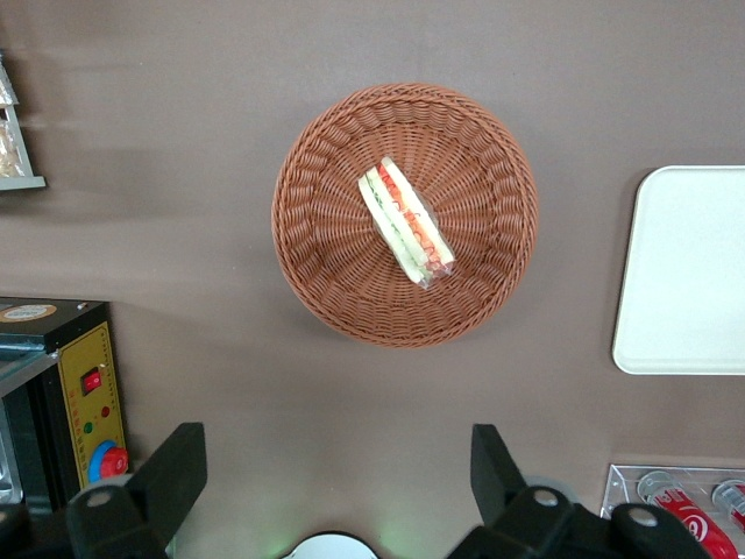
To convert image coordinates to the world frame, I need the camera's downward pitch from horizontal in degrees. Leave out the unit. 74
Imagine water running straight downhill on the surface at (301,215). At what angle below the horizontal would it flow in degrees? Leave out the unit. 59
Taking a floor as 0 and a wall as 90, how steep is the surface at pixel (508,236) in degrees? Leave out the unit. 62
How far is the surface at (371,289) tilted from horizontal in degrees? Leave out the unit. 0
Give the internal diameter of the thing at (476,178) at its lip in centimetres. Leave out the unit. 27.2
